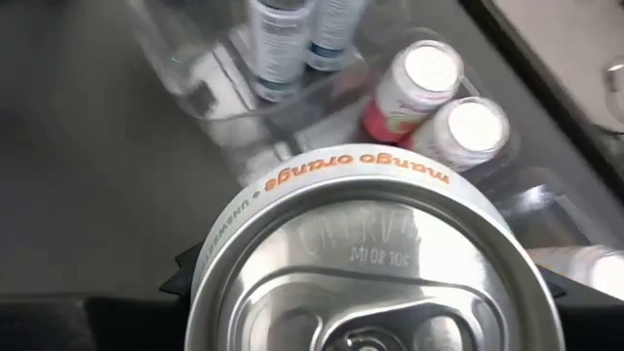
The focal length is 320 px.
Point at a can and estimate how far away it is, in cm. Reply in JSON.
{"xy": [421, 81], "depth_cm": 30.0}
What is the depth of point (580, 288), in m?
0.06
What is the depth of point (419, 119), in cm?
32.8
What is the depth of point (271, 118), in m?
0.40
